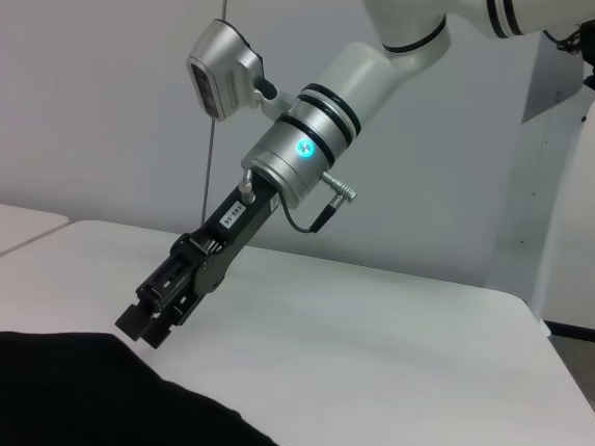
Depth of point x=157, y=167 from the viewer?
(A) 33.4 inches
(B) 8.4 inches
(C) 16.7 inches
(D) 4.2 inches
(A)
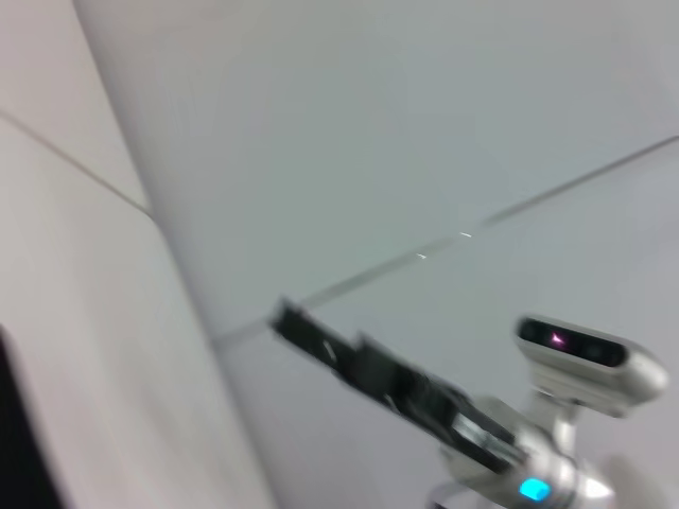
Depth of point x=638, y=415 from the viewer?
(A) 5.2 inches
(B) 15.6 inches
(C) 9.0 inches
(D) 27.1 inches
(D)
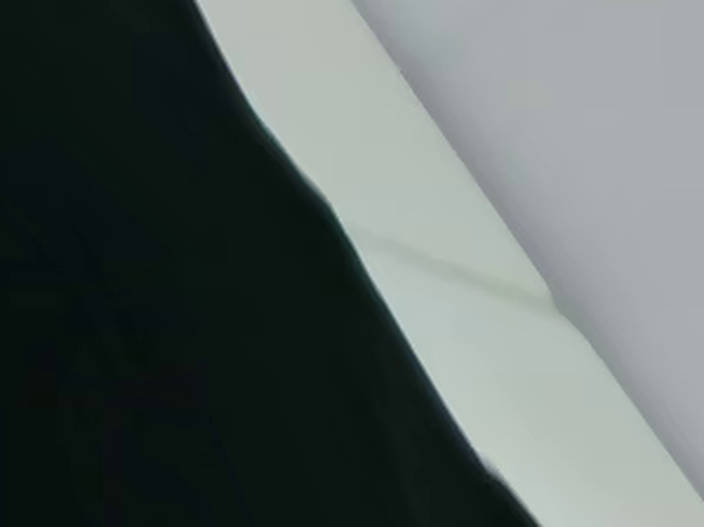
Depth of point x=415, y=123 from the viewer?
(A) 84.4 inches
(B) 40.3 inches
(B)
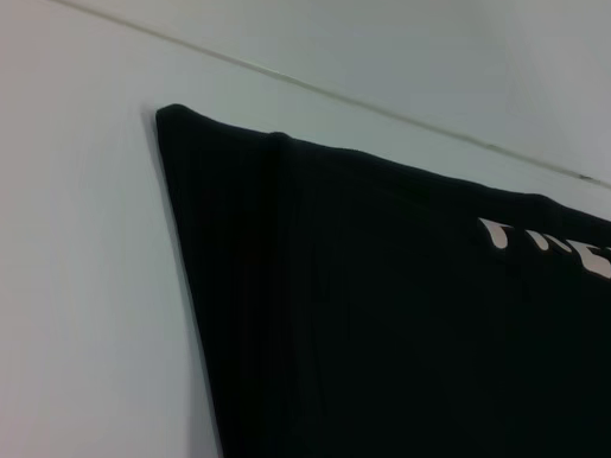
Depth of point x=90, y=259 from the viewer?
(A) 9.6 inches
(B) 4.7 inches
(A)
